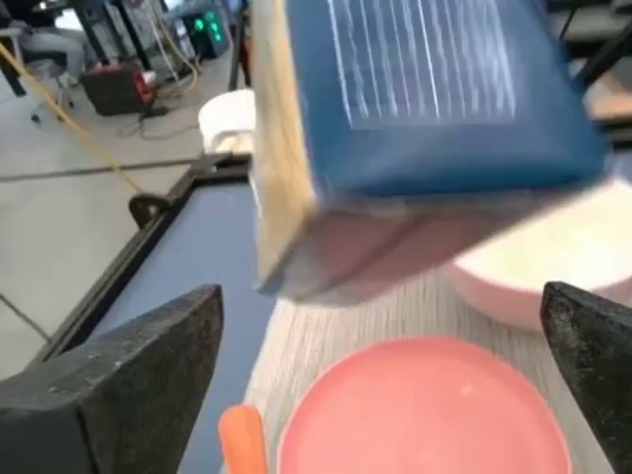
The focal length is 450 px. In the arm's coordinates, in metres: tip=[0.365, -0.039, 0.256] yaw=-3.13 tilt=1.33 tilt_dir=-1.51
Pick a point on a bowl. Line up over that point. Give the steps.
Bowl: at (586, 245)
Where the gripper would land: (392, 306)
Error right in the image ≈ 0.177 m
Error up in the image ≈ 0.261 m
Image right, in the arm's axes = (cos(yaw), sin(yaw)) = (cos(-3.13), sin(-3.13)) = (-1.000, -0.012)
Image up, in the arm's axes = (-sin(yaw), cos(yaw)) = (0.012, -1.000)
Move = error right × image right + error up × image up = 0.177 × (-1.000, -0.012) + 0.261 × (0.012, -1.000) = (-0.174, -0.263) m
Goal = tip + move = (0.365, -0.039) + (-0.174, -0.263) = (0.191, -0.302) m
Length of the move = √((-0.174)² + (-0.263)²) = 0.315 m
Lined up before moving (within 0.02 m)? 0.315 ≥ 0.02, so no
